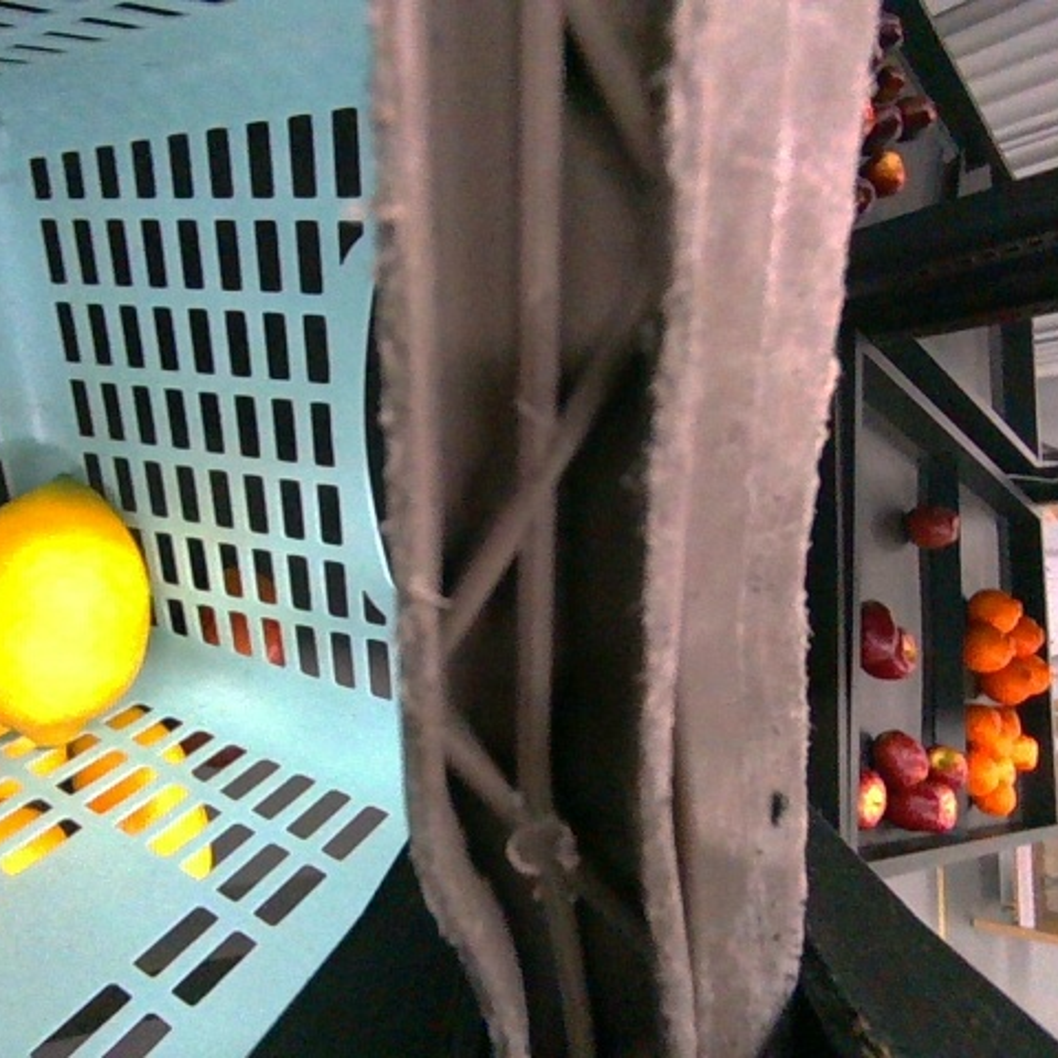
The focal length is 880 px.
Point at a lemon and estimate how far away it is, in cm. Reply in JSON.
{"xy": [54, 563], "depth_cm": 29.1}
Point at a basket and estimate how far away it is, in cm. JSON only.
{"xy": [91, 232], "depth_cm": 29.2}
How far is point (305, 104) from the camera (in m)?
0.24
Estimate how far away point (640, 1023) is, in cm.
7.0
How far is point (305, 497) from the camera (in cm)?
29.2
